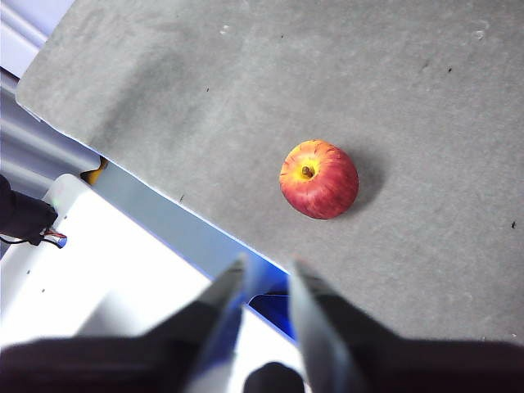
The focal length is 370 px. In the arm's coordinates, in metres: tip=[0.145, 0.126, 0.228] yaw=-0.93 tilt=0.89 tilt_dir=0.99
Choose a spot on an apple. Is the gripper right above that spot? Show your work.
Apple: pixel (319, 178)
Where the gripper would land: (365, 329)
Gap right in the image ≈ -0.017 m
Gap up in the image ≈ 0.118 m
Image right, in the arm's axes = (cos(yaw), sin(yaw)) = (cos(-0.93), sin(-0.93)) = (0.598, -0.802)
Image up, in the arm's axes = (-sin(yaw), cos(yaw)) = (0.802, 0.598)
Move = gap right × image right + gap up × image up = -0.017 × (0.598, -0.802) + 0.118 × (0.802, 0.598) = (0.084, 0.084) m
Goal = tip + move = (0.145, 0.126) + (0.084, 0.084) = (0.229, 0.210) m
Length of the move = √(0.084² + 0.084²) = 0.119 m
Lined up (within 0.02 m)? 0.119 ≥ 0.02, so no
